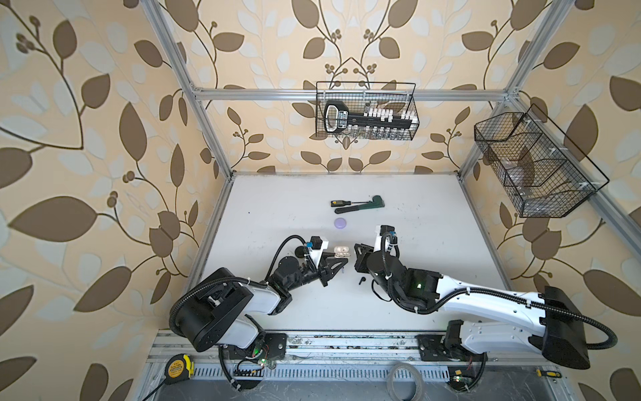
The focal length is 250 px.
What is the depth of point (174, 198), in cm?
86.5
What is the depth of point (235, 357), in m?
0.736
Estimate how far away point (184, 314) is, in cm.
44.6
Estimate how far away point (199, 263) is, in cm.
98.3
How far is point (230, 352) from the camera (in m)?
0.740
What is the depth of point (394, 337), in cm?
78.0
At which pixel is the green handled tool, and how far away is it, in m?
(344, 206), 1.091 m
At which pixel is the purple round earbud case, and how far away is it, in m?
(340, 223), 1.040 m
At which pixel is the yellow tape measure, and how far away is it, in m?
(179, 368), 0.694 m
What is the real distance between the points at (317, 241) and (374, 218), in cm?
42.9
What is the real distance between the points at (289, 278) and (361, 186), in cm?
69.5
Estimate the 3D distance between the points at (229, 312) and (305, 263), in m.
0.304
